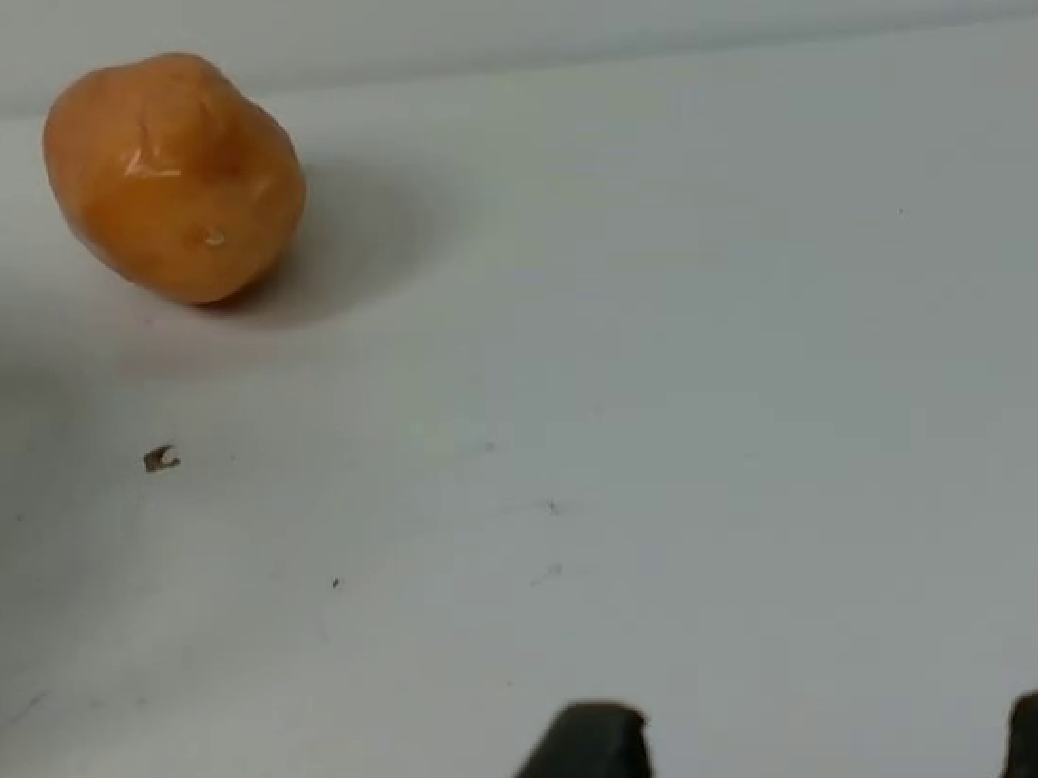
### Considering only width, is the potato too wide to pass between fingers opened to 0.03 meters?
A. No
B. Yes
B

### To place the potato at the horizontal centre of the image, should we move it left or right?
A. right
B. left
A

